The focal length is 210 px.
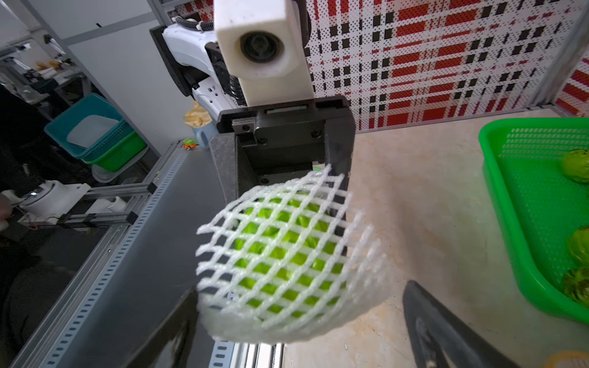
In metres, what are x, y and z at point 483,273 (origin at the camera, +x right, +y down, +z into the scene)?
(0.329, 0.153, 0.364)

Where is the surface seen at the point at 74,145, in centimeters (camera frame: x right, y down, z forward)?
(-106.0, -15.9, 98.1)

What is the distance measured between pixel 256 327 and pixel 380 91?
0.710 metres

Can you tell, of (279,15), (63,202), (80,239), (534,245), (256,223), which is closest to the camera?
(279,15)

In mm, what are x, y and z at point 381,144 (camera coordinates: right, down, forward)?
(255, -102, 623)

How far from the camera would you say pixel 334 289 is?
0.295 feet

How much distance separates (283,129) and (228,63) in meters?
0.056

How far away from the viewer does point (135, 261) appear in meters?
0.542

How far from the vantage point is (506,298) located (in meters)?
0.335

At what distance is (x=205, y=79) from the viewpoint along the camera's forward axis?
419 millimetres

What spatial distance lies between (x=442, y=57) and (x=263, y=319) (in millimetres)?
747

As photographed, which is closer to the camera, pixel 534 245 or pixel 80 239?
pixel 534 245

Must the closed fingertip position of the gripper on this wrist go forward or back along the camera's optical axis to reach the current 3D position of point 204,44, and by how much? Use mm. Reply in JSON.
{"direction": "forward", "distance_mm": 181}

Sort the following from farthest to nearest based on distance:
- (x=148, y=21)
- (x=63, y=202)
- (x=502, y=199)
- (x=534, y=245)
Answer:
(x=63, y=202) > (x=148, y=21) > (x=534, y=245) > (x=502, y=199)

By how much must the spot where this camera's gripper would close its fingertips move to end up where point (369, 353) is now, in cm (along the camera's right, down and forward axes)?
(11.5, 20.6, 23.5)

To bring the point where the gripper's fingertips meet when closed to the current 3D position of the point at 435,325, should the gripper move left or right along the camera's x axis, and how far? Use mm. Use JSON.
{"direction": "right", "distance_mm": 51}

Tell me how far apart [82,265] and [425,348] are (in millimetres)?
821

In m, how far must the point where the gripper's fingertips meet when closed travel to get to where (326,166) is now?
0.070

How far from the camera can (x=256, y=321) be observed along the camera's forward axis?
9.1cm

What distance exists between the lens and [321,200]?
105 millimetres

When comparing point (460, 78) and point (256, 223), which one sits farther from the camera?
point (460, 78)

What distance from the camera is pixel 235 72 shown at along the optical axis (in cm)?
10.2

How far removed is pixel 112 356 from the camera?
0.402 metres

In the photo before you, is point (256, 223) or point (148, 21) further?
point (148, 21)

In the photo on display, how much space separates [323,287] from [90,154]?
1268 mm

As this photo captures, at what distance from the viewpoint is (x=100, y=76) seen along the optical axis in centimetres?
73.9

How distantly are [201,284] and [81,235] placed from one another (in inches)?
35.10
